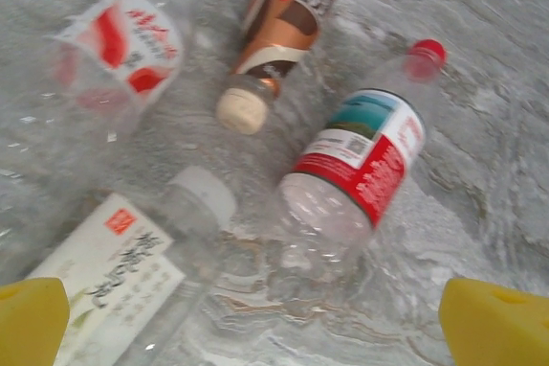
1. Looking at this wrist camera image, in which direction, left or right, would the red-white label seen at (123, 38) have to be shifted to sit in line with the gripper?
right
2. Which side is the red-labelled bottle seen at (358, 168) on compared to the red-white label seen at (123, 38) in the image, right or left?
right
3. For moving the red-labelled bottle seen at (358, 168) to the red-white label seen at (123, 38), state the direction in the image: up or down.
up
